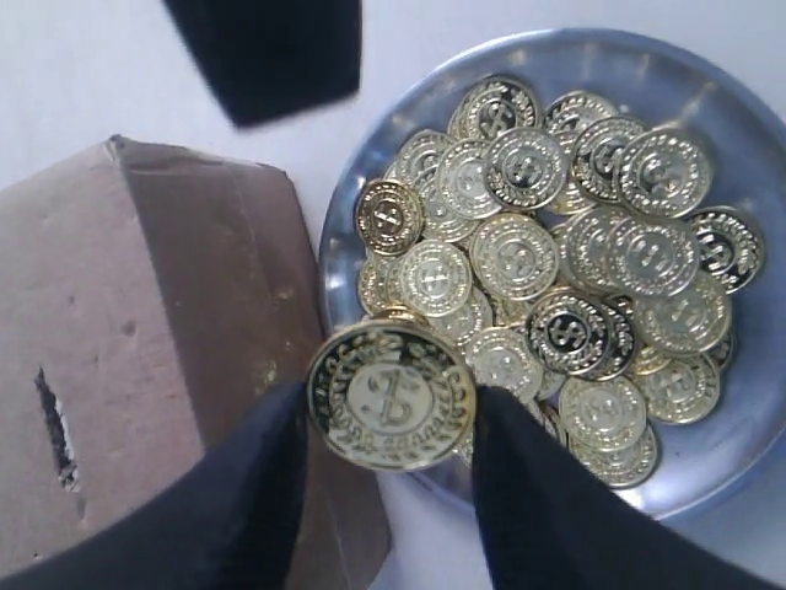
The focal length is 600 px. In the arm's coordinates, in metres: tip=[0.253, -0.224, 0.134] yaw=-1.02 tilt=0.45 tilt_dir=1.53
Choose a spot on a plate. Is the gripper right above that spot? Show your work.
Plate: at (665, 85)
Spot straight below the gripper: (399, 429)
Error right in the image ~ 0.049 m
Error up in the image ~ 0.088 m
Image right, in the arm's axes = (cos(yaw), sin(yaw)) = (cos(-1.02), sin(-1.02)) = (0.523, -0.852)
Image up, in the arm's axes = (-sin(yaw), cos(yaw)) = (0.852, 0.523)
Move = error right * image right + error up * image up = 0.049 * (0.523, -0.852) + 0.088 * (0.852, 0.523) = (0.101, 0.004) m
Target = tip + move = (0.253, -0.224) + (0.101, 0.004) = (0.354, -0.220) m
Distance to move = sqrt(0.101**2 + 0.004**2) = 0.101 m
Lined up (within 0.02 m)? 0.101 >= 0.02, so no
